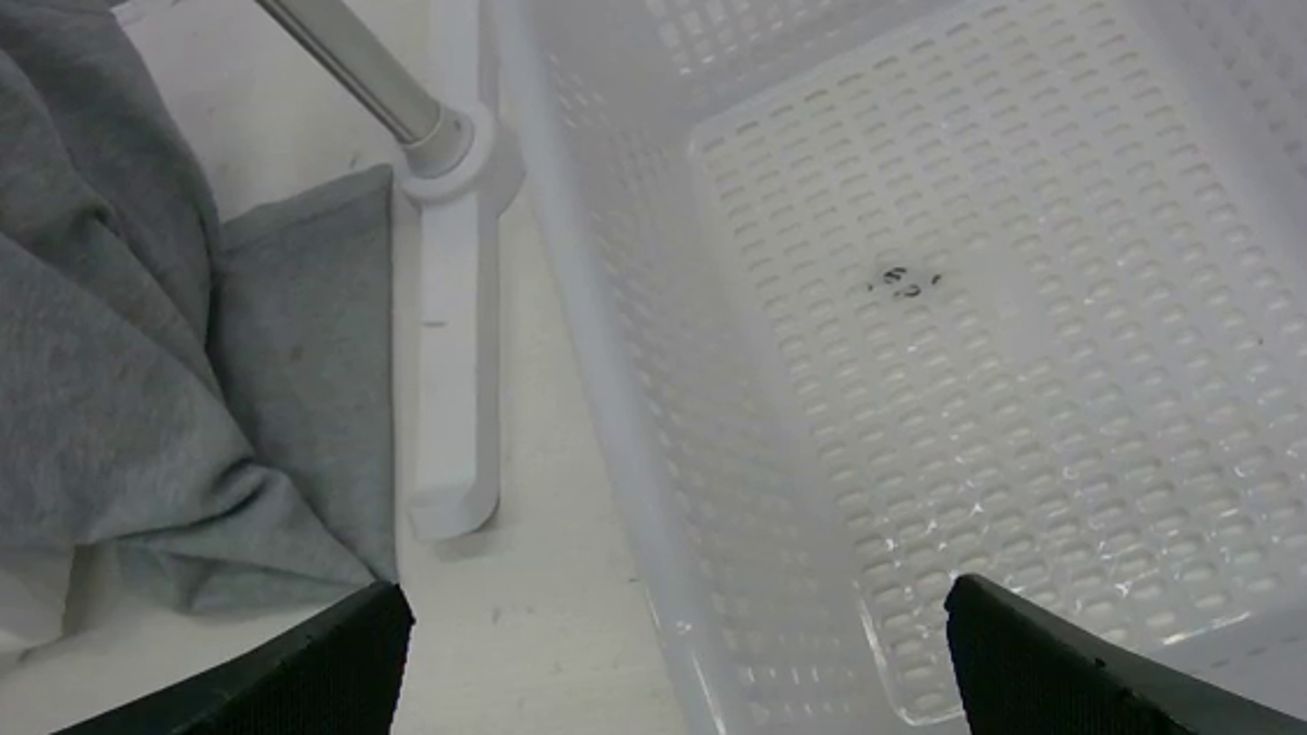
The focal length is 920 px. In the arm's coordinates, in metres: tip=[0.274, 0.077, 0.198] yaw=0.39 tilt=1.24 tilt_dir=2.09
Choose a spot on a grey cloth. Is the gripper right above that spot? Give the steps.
Grey cloth: at (63, 368)
Going straight down, the gripper lands at: (851, 686)
Gap right in the image: about -0.279 m
Gap up in the image: about 0.118 m
Image right, in the arm's axes = (cos(yaw), sin(yaw)) = (cos(0.39), sin(0.39)) = (0.925, 0.380)
Image up, in the arm's axes = (-sin(yaw), cos(yaw)) = (-0.380, 0.925)
Move = gap right * image right + gap up * image up = -0.279 * (0.925, 0.380) + 0.118 * (-0.380, 0.925) = (-0.303, 0.003) m
Goal = tip + move = (0.274, 0.077) + (-0.303, 0.003) = (-0.029, 0.080) m
Length of the move = sqrt((-0.303)^2 + 0.003^2) = 0.303 m
Lined up (within 0.02 m)? 0.303 >= 0.02, so no
